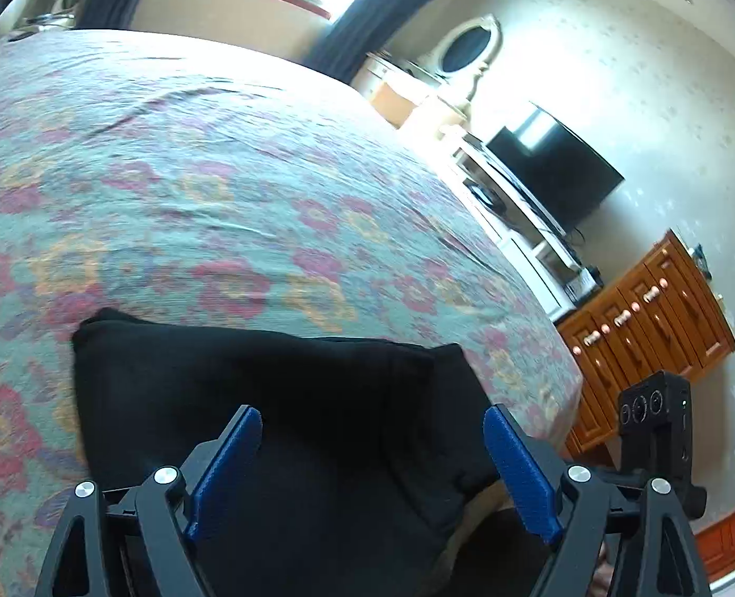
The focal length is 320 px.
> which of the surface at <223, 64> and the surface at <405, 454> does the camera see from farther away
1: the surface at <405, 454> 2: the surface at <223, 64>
2: the surface at <223, 64>
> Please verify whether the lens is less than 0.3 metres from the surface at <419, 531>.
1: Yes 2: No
1: Yes
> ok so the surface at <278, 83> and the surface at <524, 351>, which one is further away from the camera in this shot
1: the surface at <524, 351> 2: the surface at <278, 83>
2: the surface at <278, 83>
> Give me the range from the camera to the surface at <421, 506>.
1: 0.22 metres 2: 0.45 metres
1: 0.22 metres
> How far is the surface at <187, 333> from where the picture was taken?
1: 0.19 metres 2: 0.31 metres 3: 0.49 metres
1: 0.19 metres
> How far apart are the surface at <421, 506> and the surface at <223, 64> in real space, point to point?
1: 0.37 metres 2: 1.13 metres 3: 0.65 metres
2: 1.13 metres
